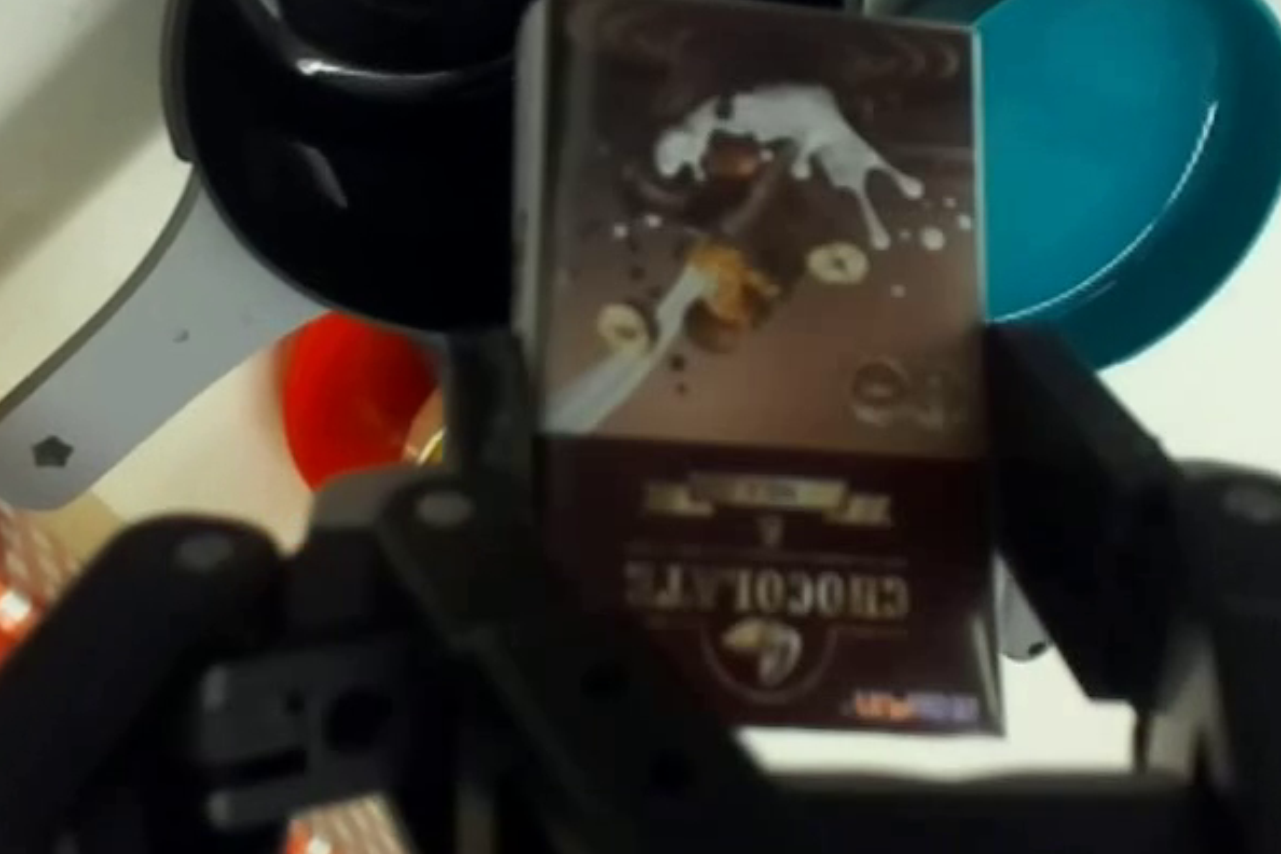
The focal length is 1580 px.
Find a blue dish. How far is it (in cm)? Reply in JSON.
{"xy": [1137, 61], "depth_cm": 39.3}
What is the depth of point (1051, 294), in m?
0.42
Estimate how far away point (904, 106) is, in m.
0.16
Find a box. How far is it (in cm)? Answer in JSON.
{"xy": [745, 132], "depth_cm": 15.5}
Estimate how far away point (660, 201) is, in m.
0.15
